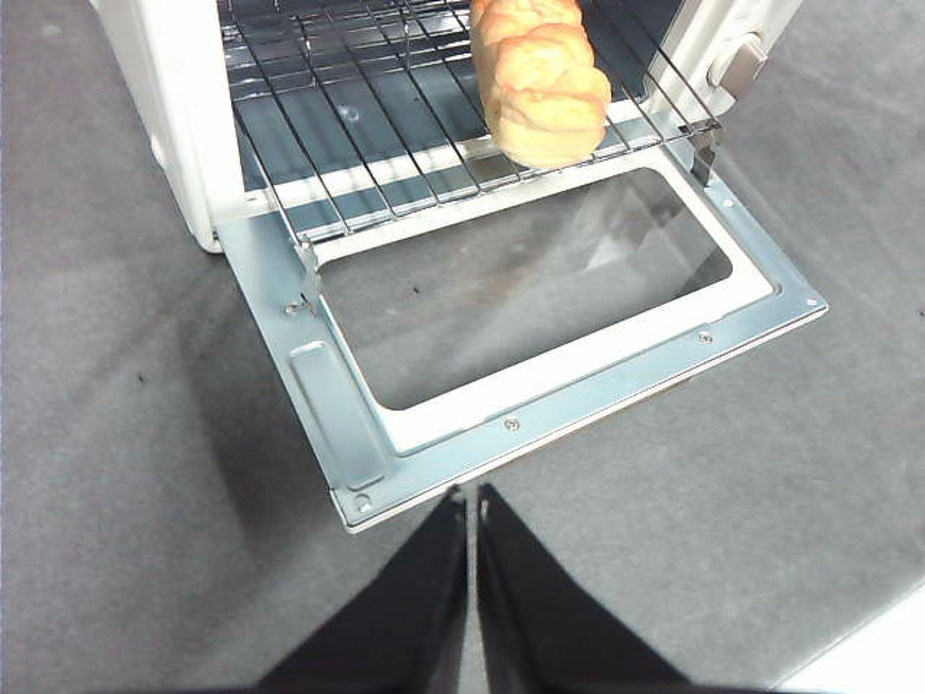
### what move, relative to the hand itself, reaches the bread at column 544, row 93
Give it in inches. Round it. Use signs: + is right and down and forward.
1, -3, 8

### how far is the oven at column 460, row 304 away from the gripper tips
Give it in inches. Round it.
10

